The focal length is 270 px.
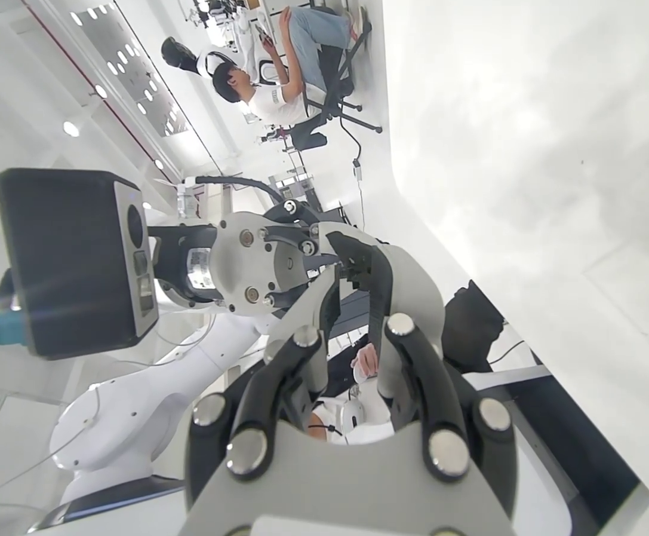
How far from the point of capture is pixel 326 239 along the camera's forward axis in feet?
0.561

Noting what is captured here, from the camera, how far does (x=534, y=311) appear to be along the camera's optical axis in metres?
0.225

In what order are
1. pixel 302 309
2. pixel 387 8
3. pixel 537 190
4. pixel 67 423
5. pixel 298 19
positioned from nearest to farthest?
pixel 302 309
pixel 537 190
pixel 387 8
pixel 67 423
pixel 298 19

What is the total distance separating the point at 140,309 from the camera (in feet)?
0.381

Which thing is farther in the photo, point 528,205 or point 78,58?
point 78,58

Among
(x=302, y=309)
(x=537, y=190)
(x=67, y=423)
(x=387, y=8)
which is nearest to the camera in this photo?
(x=302, y=309)

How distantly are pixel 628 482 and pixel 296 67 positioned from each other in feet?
8.221

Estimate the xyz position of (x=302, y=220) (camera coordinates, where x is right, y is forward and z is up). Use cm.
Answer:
(-1.4, 18.6, 3.3)

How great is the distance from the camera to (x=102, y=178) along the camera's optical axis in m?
0.101

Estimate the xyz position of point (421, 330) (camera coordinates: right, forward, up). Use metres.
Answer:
(0.035, 0.092, -0.022)

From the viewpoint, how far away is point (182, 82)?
16.924 ft

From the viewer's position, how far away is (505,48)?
0.174 m

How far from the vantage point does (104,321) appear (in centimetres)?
10.6

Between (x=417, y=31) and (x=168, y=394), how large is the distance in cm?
60.1

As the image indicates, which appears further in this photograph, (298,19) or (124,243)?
(298,19)

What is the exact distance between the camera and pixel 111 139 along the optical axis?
5.334 metres

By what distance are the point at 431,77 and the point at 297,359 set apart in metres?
0.324

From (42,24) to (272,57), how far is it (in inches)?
200.35

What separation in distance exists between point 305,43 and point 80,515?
94.88 inches

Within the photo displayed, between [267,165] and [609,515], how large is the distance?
6676 millimetres

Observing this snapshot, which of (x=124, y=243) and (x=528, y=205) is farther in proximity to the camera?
(x=528, y=205)

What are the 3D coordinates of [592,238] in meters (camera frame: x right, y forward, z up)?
(0.174, 0.153, 0.019)

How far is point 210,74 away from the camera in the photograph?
2.288 m
